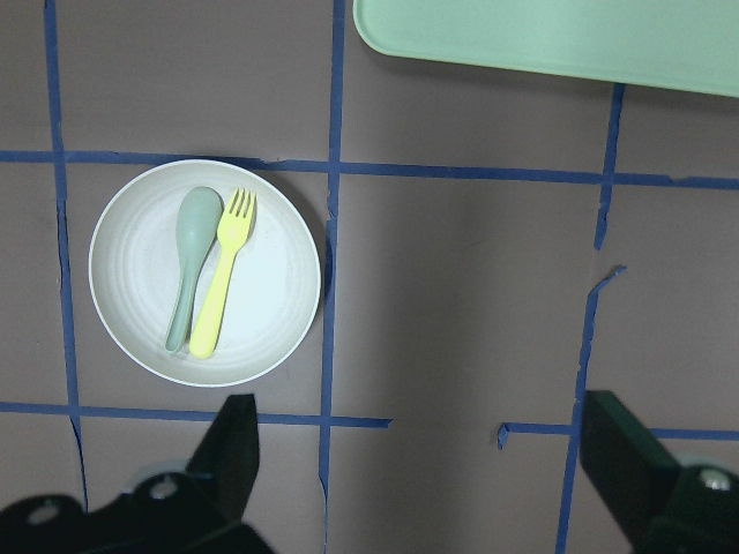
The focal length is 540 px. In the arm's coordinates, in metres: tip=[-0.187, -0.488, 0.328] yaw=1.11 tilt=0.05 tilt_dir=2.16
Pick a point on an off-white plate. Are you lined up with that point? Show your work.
Off-white plate: at (134, 266)
Going straight down, the gripper lands at: (391, 257)
Error right in the image ≈ -0.228 m
Error up in the image ≈ -0.004 m
Image right, in the arm's axes = (cos(yaw), sin(yaw)) = (cos(1.11), sin(1.11)) = (0.445, 0.896)
Image up, in the arm's axes = (-sin(yaw), cos(yaw)) = (-0.896, 0.445)
Move = error right × image right + error up × image up = -0.228 × (0.445, 0.896) + (-0.004) × (-0.896, 0.445) = (-0.098, -0.206) m
Goal = tip + move = (-0.187, -0.488) + (-0.098, -0.206) = (-0.285, -0.694) m
Length of the move = √((-0.098)² + (-0.206)²) = 0.228 m
Lined up (within 0.02 m)? 0.228 ≥ 0.02, so no
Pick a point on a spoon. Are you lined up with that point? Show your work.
Spoon: at (201, 208)
Going straight down, the gripper lands at: (391, 257)
Error right in the image ≈ -0.162 m
Error up in the image ≈ 0.047 m
Image right, in the arm's axes = (cos(yaw), sin(yaw)) = (cos(1.11), sin(1.11)) = (0.445, 0.896)
Image up, in the arm's axes = (-sin(yaw), cos(yaw)) = (-0.896, 0.445)
Move = error right × image right + error up × image up = -0.162 × (0.445, 0.896) + 0.047 × (-0.896, 0.445) = (-0.114, -0.124) m
Goal = tip + move = (-0.187, -0.488) + (-0.114, -0.124) = (-0.301, -0.612) m
Length of the move = √((-0.114)² + (-0.124)²) = 0.168 m
Lined up (within 0.02 m)? 0.168 ≥ 0.02, so no
